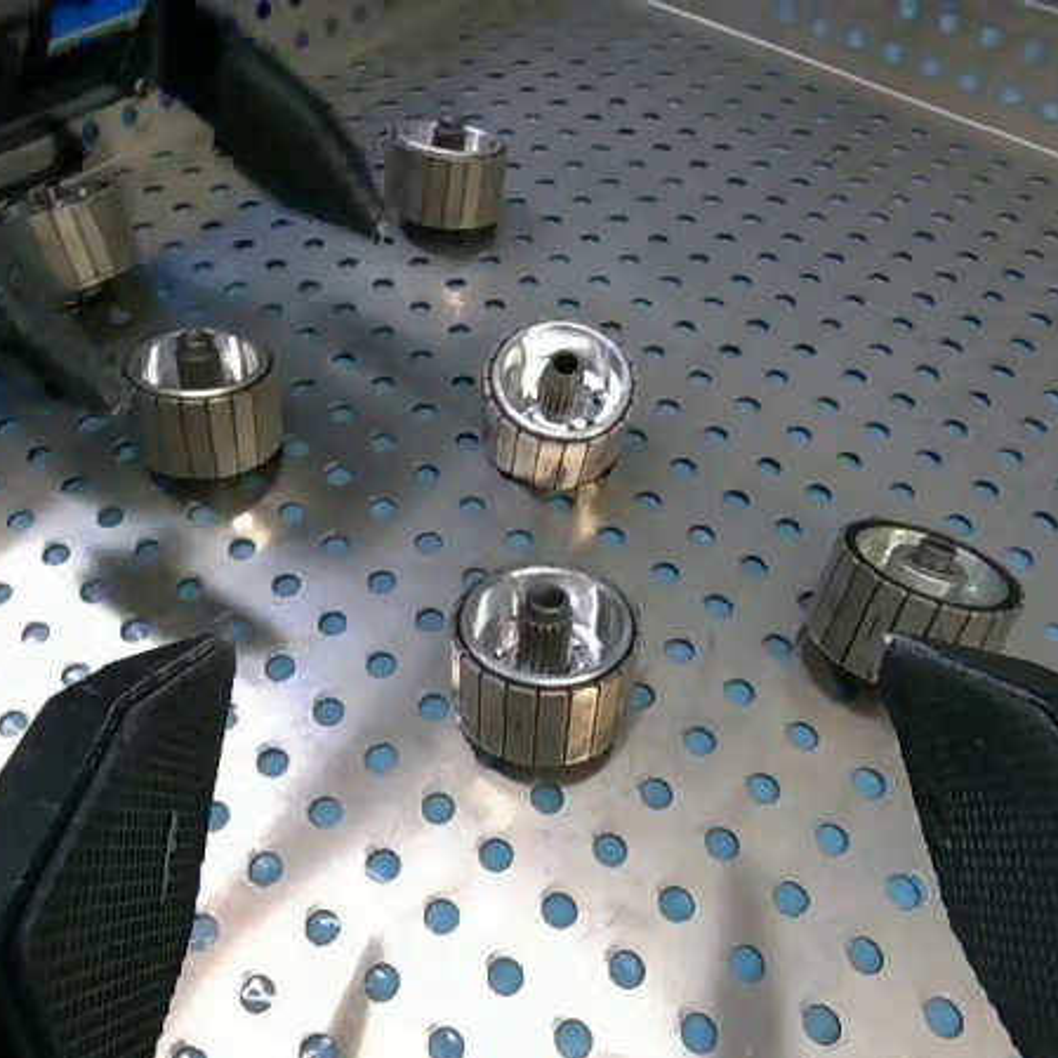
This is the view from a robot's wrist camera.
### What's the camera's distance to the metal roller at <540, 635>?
Around 17.1 centimeters.

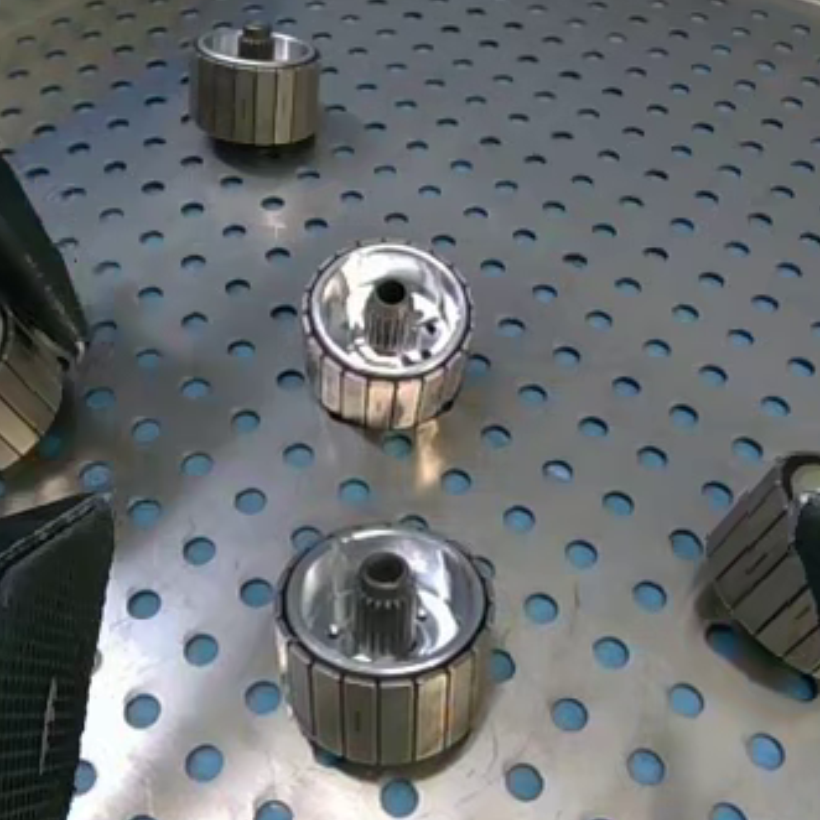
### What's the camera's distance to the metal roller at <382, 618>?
Around 15.6 centimeters.

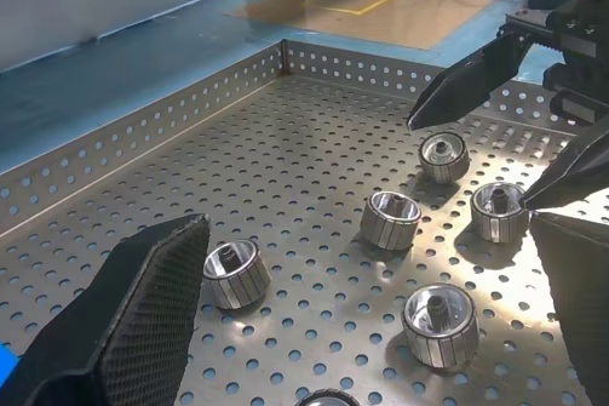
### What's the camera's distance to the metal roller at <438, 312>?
Around 23.0 centimeters.

